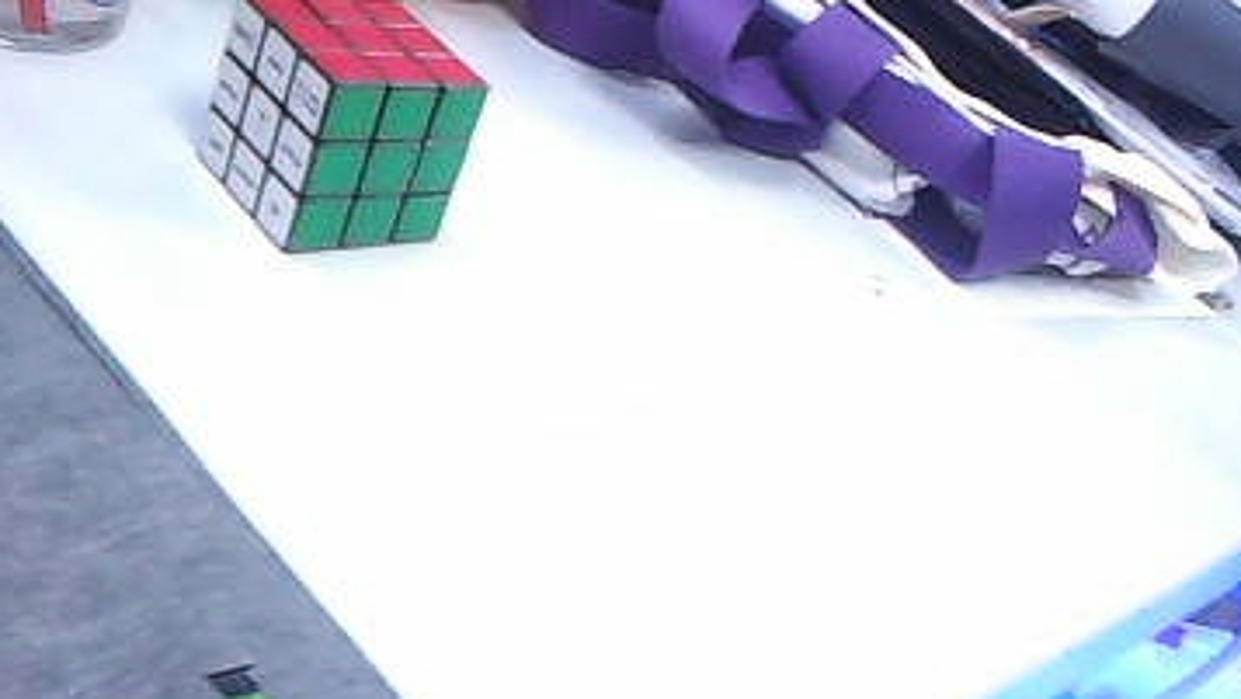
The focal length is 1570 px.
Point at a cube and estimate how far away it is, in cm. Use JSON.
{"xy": [345, 113], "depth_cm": 44.7}
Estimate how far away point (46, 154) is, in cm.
46.6
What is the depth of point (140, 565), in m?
0.308
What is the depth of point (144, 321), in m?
0.411
